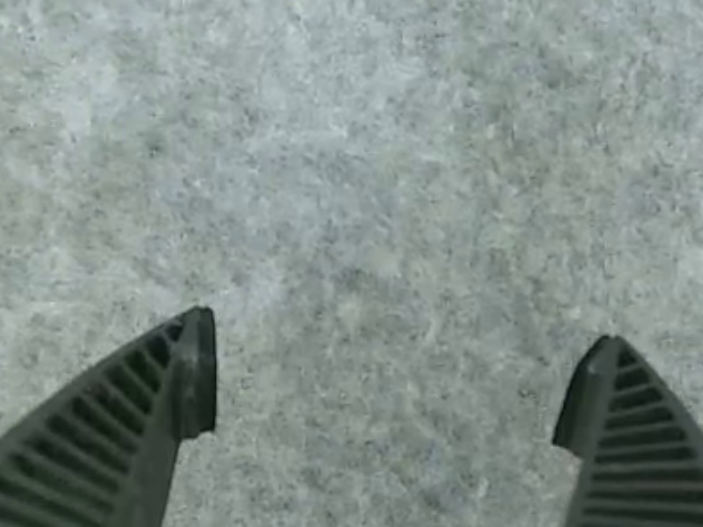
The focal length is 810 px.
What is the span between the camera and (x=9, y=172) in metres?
0.190

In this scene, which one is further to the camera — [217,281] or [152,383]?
[217,281]

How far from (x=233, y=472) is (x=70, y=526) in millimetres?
124

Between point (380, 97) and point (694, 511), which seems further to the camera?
point (380, 97)

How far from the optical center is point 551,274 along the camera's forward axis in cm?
23.7

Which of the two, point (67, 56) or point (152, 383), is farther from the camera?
point (67, 56)

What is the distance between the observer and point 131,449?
9.6 centimetres

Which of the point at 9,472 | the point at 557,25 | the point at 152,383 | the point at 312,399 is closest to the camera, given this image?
the point at 9,472

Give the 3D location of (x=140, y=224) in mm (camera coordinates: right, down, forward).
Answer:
(-53, -10, 199)

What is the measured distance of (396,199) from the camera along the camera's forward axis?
222mm

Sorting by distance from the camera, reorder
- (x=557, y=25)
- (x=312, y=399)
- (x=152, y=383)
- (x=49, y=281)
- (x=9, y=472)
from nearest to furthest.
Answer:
1. (x=9, y=472)
2. (x=152, y=383)
3. (x=49, y=281)
4. (x=312, y=399)
5. (x=557, y=25)

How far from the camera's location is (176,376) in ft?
0.365

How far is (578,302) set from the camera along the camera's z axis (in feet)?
0.783

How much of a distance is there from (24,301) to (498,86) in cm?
14.2

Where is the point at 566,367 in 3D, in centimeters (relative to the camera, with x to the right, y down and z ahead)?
(5.8, 2.8, 23.6)

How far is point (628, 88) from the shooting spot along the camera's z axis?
0.248m

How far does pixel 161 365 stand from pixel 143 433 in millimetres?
16

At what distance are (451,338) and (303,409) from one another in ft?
0.148

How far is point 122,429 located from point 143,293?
10.4cm

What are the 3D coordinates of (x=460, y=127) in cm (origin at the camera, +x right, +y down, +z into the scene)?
(3.0, -3.8, 23.0)

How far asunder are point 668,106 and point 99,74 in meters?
0.167

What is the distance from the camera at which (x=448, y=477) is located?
22.3 centimetres

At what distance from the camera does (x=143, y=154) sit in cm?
20.1
